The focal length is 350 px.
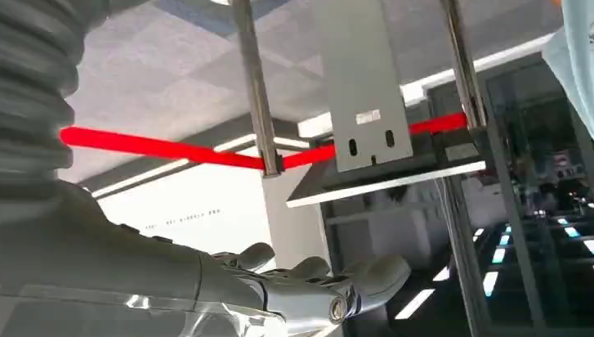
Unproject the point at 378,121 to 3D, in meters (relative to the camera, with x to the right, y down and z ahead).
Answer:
(0.222, -0.127, 0.956)

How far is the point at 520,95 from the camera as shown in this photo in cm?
320.5

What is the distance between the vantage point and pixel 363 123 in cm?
97.3

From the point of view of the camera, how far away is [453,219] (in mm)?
3215

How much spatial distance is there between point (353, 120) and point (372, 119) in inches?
2.08

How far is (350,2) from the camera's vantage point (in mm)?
1073

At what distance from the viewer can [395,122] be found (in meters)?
0.937

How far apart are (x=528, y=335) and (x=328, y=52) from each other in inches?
120.29

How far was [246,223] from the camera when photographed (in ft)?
9.555

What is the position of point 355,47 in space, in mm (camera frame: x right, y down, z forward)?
(169, -350, 1031)

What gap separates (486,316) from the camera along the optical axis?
10.025 ft

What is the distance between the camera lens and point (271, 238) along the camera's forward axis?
280.4 centimetres

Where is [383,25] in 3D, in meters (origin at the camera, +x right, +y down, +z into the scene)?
(0.249, -0.409, 1.014)

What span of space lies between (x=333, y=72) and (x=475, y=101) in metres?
0.504

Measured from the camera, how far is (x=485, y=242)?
10.453ft

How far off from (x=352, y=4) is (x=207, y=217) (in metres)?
2.438

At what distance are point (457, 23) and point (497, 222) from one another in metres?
2.547
